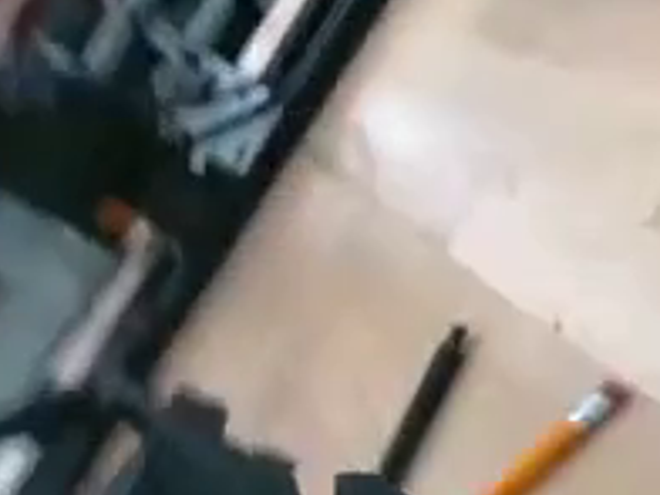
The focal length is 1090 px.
Estimate the camera's range to the spot at pixel (570, 25). Use centimetres.
around 49.2 cm

what is distance of the spot at pixel (149, 304) to the camera
Use centimetres.
around 68.2 cm

What is the Euclidean distance between the spot at pixel (149, 304) and the spot at pixel (264, 126)? Use centimetres.
around 13.2 cm

Could you estimate how far the spot at pixel (153, 298) is from the camera? Use centimetres.
around 68.0 cm

What's the camera's distance to the spot at pixel (264, 126)? Use centimetres.
around 66.4 cm

What is the distance between the camera and the spot at pixel (564, 55)? Use centimetres.
around 48.5 cm

What distance separates the spot at pixel (526, 415) from the camera? Use centimetres.
around 39.2 cm

Between the spot at pixel (166, 422) and the spot at pixel (153, 298), what's the distance? Use centimetres.
around 40.7 cm

